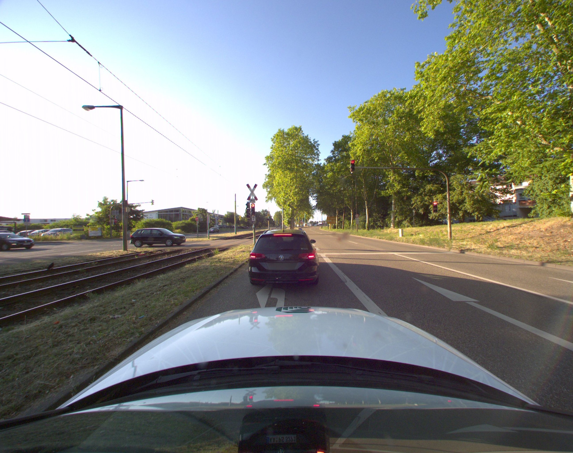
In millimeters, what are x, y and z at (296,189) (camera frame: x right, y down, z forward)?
(957, -5644, 33819)

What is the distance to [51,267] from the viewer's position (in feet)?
28.4

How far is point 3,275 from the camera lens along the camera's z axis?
7722mm

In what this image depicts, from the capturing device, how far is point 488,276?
624 cm

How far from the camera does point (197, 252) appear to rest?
1409cm

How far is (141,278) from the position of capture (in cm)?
682

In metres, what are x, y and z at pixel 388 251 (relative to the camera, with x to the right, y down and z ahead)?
(5.63, 1.50, 12.35)

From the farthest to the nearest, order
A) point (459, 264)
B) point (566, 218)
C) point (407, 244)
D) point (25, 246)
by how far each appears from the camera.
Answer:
point (25, 246)
point (407, 244)
point (566, 218)
point (459, 264)

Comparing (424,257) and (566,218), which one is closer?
(424,257)

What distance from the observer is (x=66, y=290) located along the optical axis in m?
5.86

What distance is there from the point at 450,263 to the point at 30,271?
16.5 m

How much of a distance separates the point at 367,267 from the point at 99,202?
48199mm

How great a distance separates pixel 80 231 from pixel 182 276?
127ft

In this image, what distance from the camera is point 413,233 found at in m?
22.5

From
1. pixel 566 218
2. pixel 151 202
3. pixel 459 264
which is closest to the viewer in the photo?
pixel 459 264

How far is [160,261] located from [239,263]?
4.70m

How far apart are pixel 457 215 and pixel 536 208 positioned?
346 inches

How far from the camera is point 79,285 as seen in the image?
20.9ft

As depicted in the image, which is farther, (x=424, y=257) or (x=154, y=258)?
(x=154, y=258)

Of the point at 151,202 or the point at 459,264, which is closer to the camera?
the point at 459,264

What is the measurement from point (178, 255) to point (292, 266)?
35.9 ft

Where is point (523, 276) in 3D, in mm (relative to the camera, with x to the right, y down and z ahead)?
(6675, 1451, 6143)

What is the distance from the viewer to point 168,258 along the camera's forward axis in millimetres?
10869
